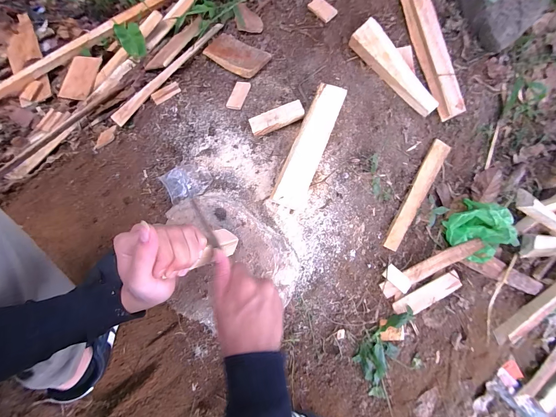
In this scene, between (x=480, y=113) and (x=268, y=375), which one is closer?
(x=268, y=375)

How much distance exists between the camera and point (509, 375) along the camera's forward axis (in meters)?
0.773

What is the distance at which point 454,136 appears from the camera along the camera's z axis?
62.4 cm

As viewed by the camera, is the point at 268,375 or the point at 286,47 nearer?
the point at 268,375

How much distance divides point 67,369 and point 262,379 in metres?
0.368

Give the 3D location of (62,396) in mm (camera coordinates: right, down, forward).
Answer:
(-367, 320, 430)

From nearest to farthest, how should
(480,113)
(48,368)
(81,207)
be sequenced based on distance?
(48,368) → (81,207) → (480,113)

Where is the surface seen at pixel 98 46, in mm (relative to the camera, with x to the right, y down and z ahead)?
(-621, -562, 877)

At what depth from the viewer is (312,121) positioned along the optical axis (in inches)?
21.16

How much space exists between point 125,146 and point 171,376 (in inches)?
20.97

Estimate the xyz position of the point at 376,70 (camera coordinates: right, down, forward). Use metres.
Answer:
(0.227, -0.319, 0.585)

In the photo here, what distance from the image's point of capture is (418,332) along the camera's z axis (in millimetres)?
653

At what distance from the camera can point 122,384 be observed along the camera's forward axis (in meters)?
0.532

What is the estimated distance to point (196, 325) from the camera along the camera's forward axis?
55.0 centimetres

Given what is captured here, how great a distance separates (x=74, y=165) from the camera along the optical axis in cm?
64.2

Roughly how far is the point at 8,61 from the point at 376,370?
1.479 m

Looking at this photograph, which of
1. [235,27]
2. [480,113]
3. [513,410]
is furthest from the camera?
[513,410]

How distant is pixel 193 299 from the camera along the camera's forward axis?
14.80 inches

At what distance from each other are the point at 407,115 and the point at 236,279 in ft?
1.827

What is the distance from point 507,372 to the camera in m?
0.767

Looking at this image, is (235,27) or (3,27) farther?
(3,27)

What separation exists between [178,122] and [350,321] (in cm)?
61.7

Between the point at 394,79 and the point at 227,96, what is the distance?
0.387 metres
